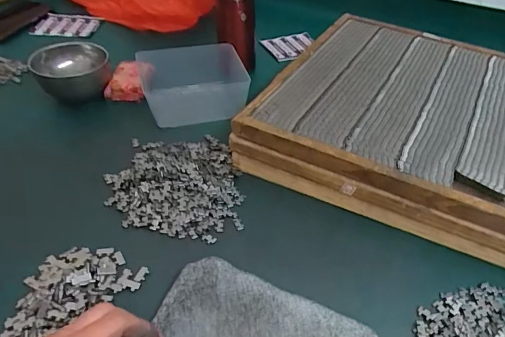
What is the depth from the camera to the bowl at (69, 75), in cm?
62.5
